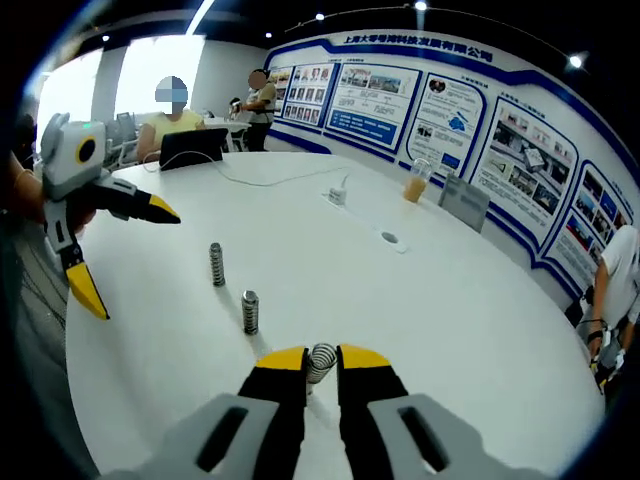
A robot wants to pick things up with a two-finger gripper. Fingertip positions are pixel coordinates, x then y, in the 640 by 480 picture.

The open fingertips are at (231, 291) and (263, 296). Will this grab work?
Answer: No

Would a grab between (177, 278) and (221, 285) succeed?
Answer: No

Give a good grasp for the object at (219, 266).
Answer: [[207, 281], [225, 255]]

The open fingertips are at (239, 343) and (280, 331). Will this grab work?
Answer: No

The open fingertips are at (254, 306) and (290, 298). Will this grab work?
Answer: No

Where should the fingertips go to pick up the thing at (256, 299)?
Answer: [[231, 320], [268, 310]]

